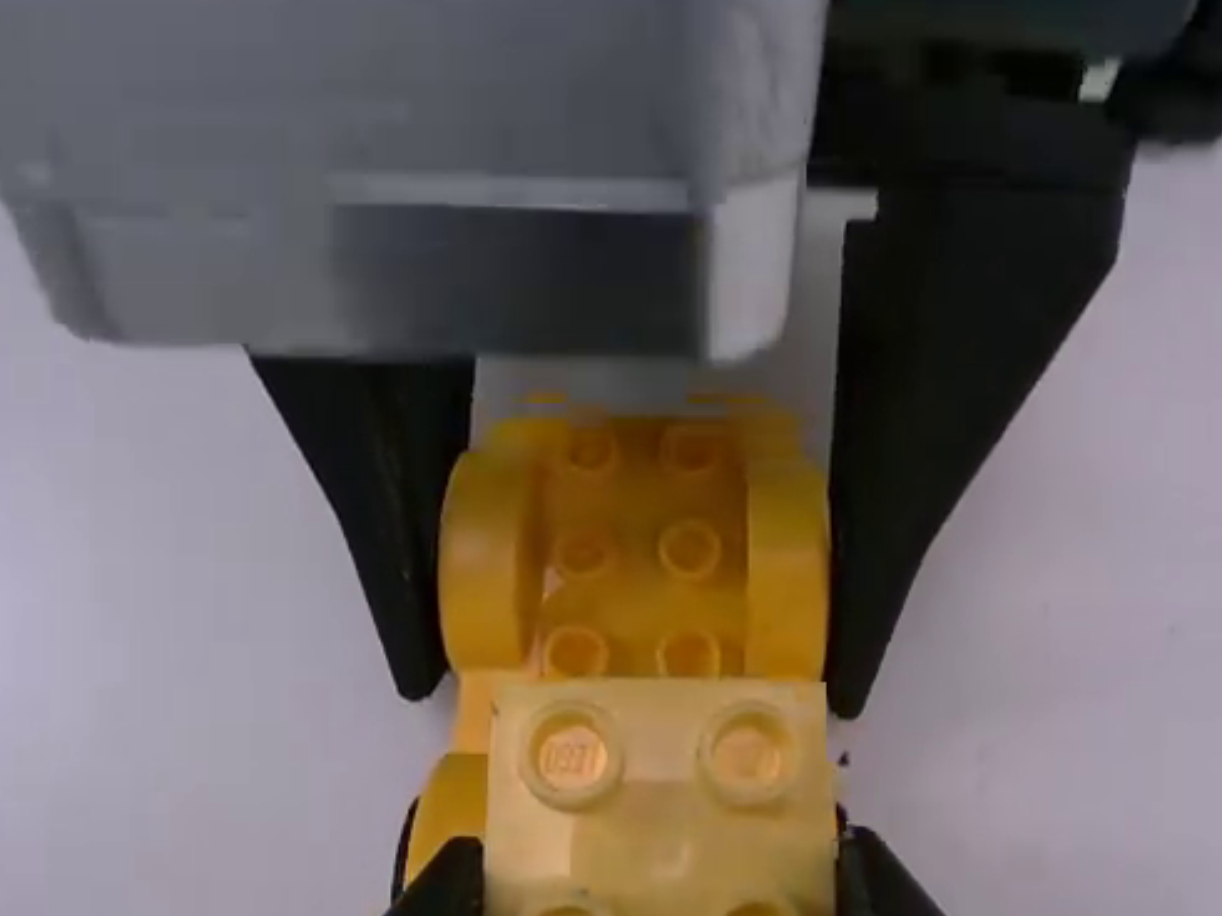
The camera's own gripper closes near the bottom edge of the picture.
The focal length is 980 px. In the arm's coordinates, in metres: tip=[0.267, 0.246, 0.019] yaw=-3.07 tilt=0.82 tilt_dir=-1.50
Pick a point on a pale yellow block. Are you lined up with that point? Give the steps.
Pale yellow block: at (663, 882)
Going straight down, the gripper lands at: (657, 891)
Offset right in the image ≈ 0.000 m
Offset up in the image ≈ 0.001 m
Image right, in the arm's axes = (cos(yaw), sin(yaw)) = (cos(-3.07), sin(-3.07)) = (-0.997, -0.072)
Image up, in the arm's axes = (-sin(yaw), cos(yaw)) = (0.072, -0.997)
Move = offset right × image right + offset up × image up = 0.000 × (-0.997, -0.072) + 0.001 × (0.072, -0.997) = (0.000, -0.001) m
New position = tip + move = (0.267, 0.246) + (0.000, -0.001) = (0.267, 0.245) m
Length of the move = √(0.000² + (-0.001)²) = 0.001 m
Lined up (within 0.02 m)? 0.001 < 0.02, so yes
